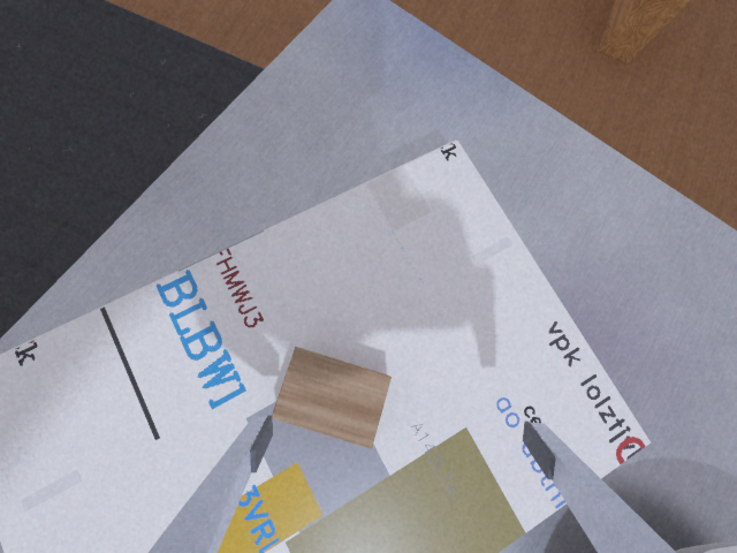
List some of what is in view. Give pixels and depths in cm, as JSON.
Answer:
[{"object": "book", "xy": [343, 293], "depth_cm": 15.7}, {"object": "block", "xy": [332, 398], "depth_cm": 13.4}]

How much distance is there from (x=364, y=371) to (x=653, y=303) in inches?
6.90

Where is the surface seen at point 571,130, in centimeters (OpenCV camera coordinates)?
(12.5, -9.0, 22.2)

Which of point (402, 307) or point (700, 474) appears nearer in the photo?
point (402, 307)

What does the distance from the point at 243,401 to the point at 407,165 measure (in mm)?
127

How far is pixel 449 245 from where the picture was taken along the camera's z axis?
16.6cm

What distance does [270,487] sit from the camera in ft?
0.456

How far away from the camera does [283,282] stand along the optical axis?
156 mm

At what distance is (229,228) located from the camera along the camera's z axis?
0.629 ft

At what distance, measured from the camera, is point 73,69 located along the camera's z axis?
0.205m

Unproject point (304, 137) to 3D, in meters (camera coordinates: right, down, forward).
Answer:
(-0.037, -0.080, 0.206)

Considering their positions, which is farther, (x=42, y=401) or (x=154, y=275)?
(x=154, y=275)

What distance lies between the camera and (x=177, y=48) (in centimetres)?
21.3

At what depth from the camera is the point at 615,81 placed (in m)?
1.170

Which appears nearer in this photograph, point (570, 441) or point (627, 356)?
point (570, 441)

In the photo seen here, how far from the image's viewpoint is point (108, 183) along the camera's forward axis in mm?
193

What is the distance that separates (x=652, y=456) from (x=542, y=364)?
0.091 meters

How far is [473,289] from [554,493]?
0.089 m
